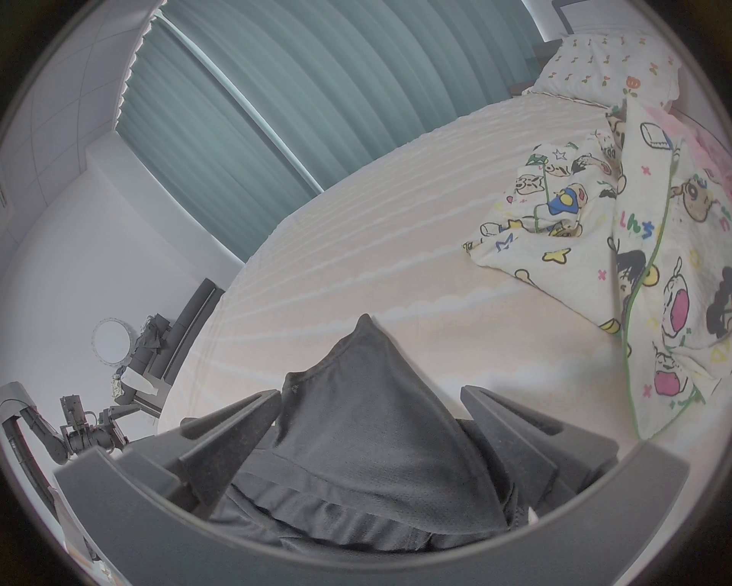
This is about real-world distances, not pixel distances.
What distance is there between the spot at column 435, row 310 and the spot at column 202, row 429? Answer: Roughly 184 mm.
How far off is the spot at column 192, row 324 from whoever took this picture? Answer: Roughly 1679 mm.
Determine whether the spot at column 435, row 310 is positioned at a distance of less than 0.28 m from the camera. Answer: Yes.
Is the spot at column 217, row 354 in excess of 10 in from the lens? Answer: Yes.
